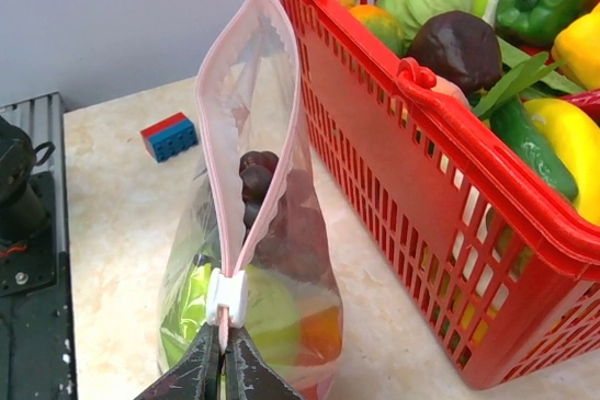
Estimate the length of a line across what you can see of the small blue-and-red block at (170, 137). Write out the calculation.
True size ~ 4.7 cm
Endpoints: (162, 121), (178, 153)
Apparent size = sqrt((178 - 162)**2 + (153 - 121)**2) = 36 px
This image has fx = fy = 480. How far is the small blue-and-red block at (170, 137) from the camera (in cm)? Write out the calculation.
Depth = focal length * true size / apparent size = 480 * 4.7 / 36 = 62.7 cm
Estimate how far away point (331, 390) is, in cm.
41.4
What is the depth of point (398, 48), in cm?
40.6
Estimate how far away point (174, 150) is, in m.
0.637
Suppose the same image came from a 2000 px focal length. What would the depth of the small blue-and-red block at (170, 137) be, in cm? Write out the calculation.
Depth = focal length * true size / apparent size = 2000 * 4.7 / 36 = 261.1 cm
